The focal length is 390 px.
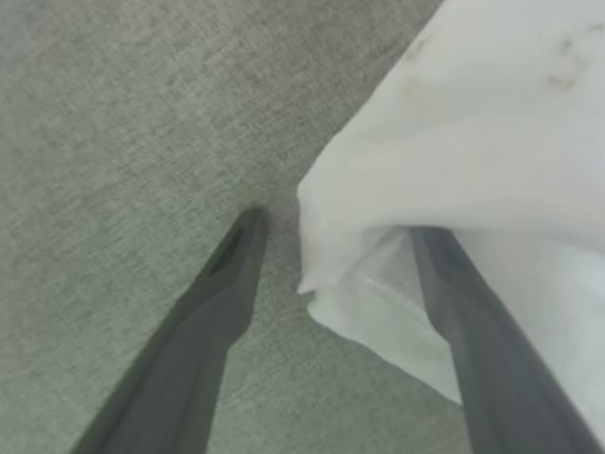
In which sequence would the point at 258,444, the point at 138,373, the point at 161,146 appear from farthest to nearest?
the point at 258,444, the point at 161,146, the point at 138,373

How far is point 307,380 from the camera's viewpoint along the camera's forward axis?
10.3 centimetres

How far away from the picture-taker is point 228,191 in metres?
0.09

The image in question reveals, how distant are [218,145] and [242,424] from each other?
0.245 feet

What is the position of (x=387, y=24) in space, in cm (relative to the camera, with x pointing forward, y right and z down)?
(7.4, 1.7, -4.1)

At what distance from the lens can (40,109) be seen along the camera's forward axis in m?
0.10

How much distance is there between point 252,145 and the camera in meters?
0.09

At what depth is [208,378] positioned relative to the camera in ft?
0.25

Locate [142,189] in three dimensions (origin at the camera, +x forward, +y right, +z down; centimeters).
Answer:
(9.7, -3.7, -0.9)

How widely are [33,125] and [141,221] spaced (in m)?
0.03

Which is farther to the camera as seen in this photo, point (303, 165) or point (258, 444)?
point (258, 444)

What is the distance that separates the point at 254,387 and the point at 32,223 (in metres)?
0.07

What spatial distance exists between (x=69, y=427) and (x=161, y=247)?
6.7cm

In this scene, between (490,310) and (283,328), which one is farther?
(283,328)

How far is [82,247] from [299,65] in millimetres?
70

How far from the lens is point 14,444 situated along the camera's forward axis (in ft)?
0.43

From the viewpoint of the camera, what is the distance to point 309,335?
9.9cm

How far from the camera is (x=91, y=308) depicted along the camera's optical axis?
0.11 m

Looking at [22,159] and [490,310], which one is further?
[22,159]

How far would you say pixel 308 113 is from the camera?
0.08 metres

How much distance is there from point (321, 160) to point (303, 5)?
32mm

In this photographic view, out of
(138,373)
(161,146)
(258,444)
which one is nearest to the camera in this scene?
(138,373)

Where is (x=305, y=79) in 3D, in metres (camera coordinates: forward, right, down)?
(0.081, 0.000, -0.031)
